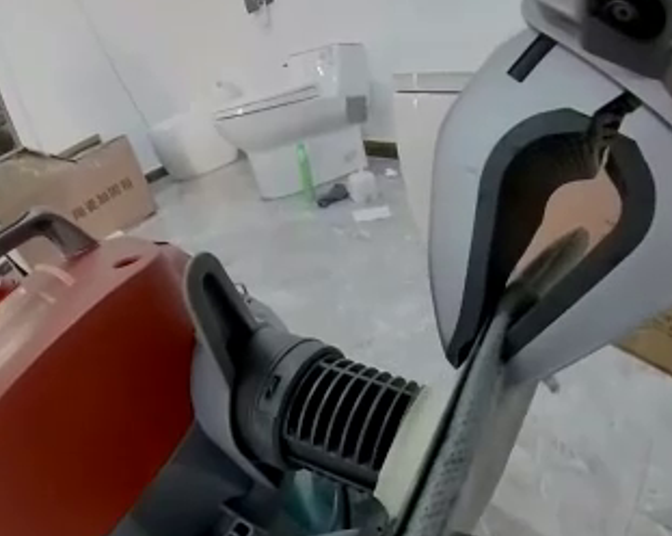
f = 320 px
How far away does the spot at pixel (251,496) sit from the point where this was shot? ~5.4 inches.
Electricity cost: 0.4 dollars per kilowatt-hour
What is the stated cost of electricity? 0.4 dollars per kilowatt-hour
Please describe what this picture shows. The picture shows a wrist-camera view of a red and grey machine with a black ribbed connector in a white-walled room, with a white toilet, cardboard boxes and a few small items on the floor in the background.
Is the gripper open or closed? It is not clear from this view.
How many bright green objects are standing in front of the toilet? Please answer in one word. One
